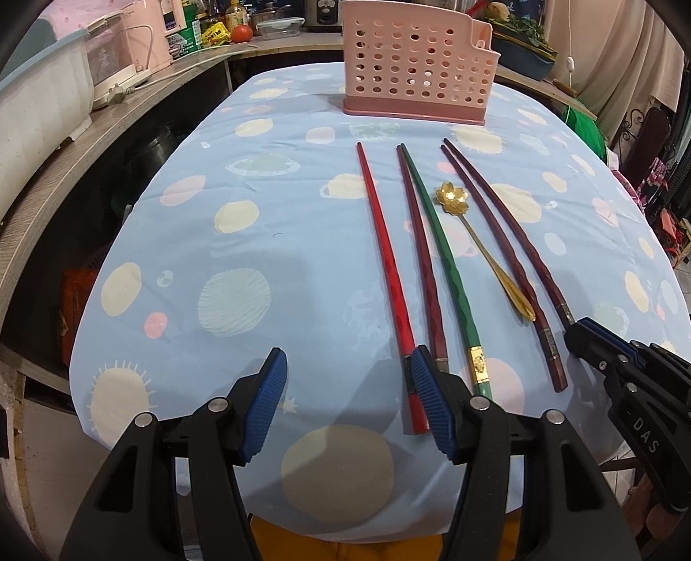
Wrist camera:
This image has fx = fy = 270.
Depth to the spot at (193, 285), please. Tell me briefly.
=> That's 15.4 centimetres.
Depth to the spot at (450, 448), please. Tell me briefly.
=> That's 6.4 centimetres.
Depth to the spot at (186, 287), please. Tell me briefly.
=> That's 15.4 centimetres.
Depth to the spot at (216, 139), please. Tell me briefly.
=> That's 25.5 centimetres.
